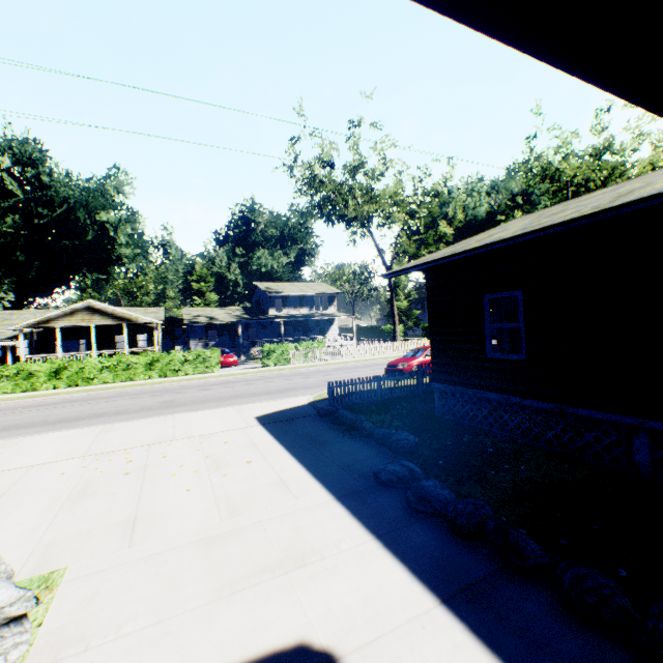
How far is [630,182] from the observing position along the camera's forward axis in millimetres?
8523

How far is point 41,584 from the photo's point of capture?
13.4 ft

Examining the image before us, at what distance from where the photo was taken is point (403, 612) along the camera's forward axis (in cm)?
338

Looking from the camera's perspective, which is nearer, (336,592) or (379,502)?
(336,592)

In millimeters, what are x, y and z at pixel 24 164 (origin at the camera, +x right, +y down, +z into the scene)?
(-45373, -24714, 48969)

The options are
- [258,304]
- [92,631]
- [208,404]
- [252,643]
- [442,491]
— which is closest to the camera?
[252,643]

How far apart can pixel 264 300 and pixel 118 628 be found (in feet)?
146

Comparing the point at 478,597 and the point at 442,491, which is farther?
the point at 442,491

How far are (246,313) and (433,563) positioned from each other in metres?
43.5

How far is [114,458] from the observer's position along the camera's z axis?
8297mm

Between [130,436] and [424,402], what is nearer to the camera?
[130,436]

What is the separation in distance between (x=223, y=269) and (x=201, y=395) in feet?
156

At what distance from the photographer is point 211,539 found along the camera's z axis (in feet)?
15.7

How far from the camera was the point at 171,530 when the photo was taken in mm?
5047

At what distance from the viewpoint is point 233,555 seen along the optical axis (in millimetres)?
4398

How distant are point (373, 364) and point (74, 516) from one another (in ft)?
69.9

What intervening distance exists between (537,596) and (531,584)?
16cm

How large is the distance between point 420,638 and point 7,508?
7.37 m

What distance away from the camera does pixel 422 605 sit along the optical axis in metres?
3.46

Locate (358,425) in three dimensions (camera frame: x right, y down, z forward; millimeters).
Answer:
(743, 2539, 8977)

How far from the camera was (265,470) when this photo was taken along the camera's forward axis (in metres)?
7.03

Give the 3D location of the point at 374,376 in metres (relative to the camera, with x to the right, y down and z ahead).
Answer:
(1.63, 1.71, 12.60)

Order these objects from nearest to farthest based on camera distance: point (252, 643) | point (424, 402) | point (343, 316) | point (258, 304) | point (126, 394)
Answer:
point (252, 643) → point (424, 402) → point (126, 394) → point (343, 316) → point (258, 304)
